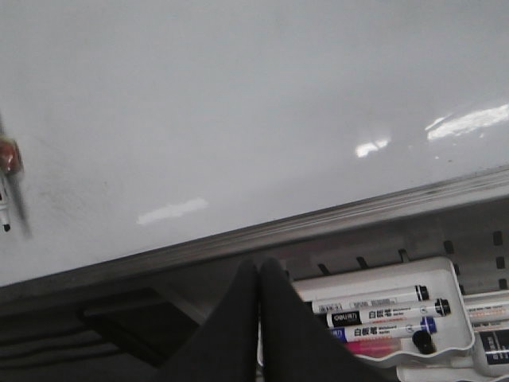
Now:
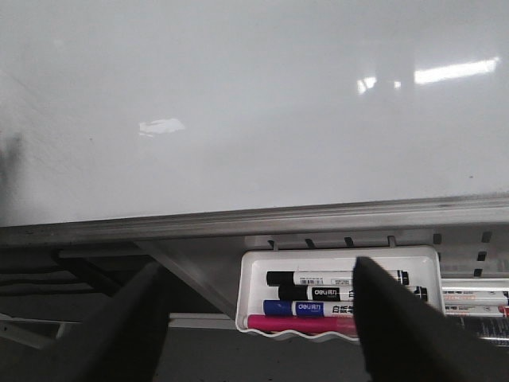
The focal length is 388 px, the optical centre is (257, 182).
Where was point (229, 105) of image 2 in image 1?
[222, 131]
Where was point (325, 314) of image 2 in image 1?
[348, 339]
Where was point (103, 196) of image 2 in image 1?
[118, 234]
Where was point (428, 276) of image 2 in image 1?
[447, 288]
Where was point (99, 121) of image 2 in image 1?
[111, 164]
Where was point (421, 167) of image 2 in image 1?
[402, 159]
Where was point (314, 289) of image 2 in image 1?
[334, 315]
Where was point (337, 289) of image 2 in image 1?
[357, 312]
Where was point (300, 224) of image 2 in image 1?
[299, 232]
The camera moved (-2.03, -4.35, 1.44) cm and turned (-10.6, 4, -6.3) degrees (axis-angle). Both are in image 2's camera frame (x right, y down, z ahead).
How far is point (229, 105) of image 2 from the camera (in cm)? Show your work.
Same point in image 1: (222, 131)
Lens distortion: small
With the camera's turn undone = (222, 131) rotated by (10.6, -4, 6.3) degrees = (203, 49)
Disparity in y = 49 - 105 = -56 px
Pixels from centre = 49 - 182 = -133 px
Depth = (focal length * move down - pixels from centre * move ahead) / disparity = (388 * (-4.35) - (-133) * 1.44) / (-56) = (-1687.8 - (-191.52)) / (-56) = -1496.28 / (-56) = 26.7 cm
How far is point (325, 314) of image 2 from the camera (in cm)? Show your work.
Same point in image 1: (348, 339)
Lens distortion: small
With the camera's turn undone = (348, 339) rotated by (10.6, -4, 6.3) degrees = (303, 266)
Disparity in y = 266 - 314 = -48 px
Pixels from centre = 266 - 182 = 84 px
Depth = (focal length * move down - pixels from centre * move ahead) / disparity = (388 * (-4.35) - 84 * 1.44) / (-48) = (-1687.8 - 120.96) / (-48) = -1808.76 / (-48) = 37.7 cm
